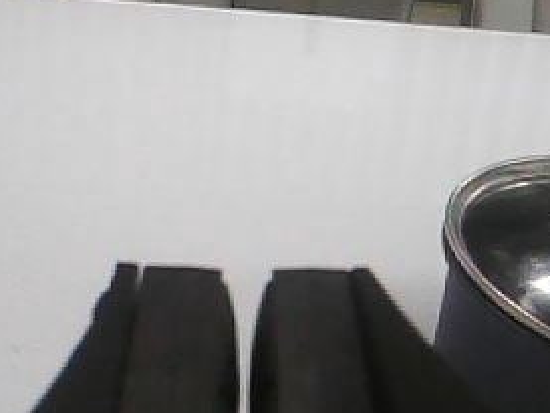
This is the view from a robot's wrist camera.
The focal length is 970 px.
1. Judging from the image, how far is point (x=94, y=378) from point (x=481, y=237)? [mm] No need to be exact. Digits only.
301
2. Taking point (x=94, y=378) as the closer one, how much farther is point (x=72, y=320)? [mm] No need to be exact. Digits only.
355
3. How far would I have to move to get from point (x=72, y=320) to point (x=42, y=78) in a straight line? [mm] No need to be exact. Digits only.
302
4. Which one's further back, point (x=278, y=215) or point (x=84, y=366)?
point (x=278, y=215)
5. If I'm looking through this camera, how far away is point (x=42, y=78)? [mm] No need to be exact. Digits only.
702
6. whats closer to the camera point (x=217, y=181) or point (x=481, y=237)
point (x=481, y=237)
